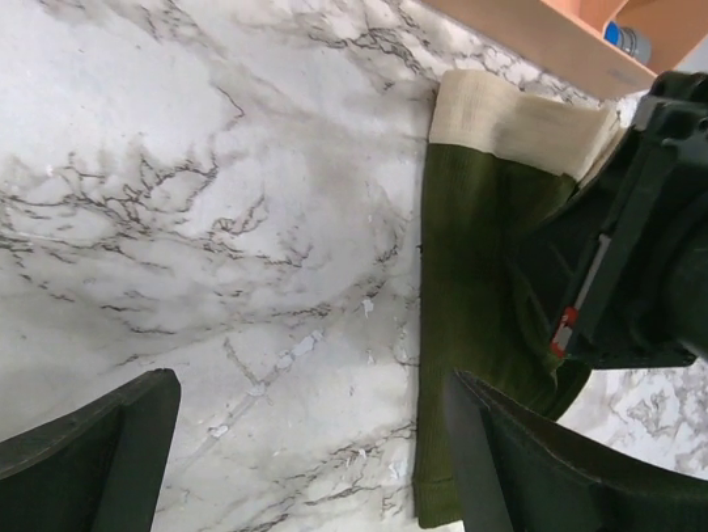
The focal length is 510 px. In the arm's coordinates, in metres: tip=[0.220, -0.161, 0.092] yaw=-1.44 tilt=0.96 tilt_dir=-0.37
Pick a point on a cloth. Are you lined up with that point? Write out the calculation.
Cloth: at (508, 155)
Where the gripper would land if lowered straight down: (206, 351)
Gap right in the image: about 0.166 m
Gap up in the image: about 0.099 m
Image right, in the arm's axes = (cos(yaw), sin(yaw)) = (cos(-1.44), sin(-1.44)) = (0.130, -0.991)
Image up, in the arm's axes = (-sin(yaw), cos(yaw)) = (0.991, 0.130)
Move = gap right * image right + gap up * image up = 0.166 * (0.130, -0.991) + 0.099 * (0.991, 0.130) = (0.120, -0.152) m
Goal = tip + move = (0.220, -0.161) + (0.120, -0.152) = (0.340, -0.313) m
Length of the move = sqrt(0.120^2 + (-0.152)^2) = 0.194 m
Lined up (within 0.02 m)? 0.194 >= 0.02, so no
